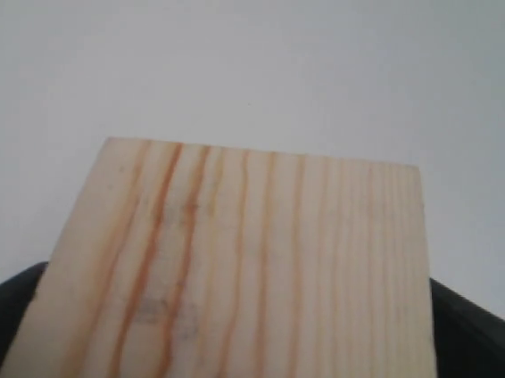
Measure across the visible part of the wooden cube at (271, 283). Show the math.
Actual span ≈ 7.9 cm
Opposite edges: (39, 283), (428, 283)
Apparent span = 428 - 39 = 389 px
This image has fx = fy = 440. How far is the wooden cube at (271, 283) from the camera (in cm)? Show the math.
Depth = focal length * actual span / apparent span = 440 * 7.9 / 389 = 8.9 cm
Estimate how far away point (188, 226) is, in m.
0.098
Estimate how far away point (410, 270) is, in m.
0.089
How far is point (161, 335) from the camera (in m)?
0.084
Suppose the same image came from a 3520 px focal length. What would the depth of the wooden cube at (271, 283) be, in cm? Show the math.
Depth = focal length * actual span / apparent span = 3520 * 7.9 / 389 = 71.5 cm
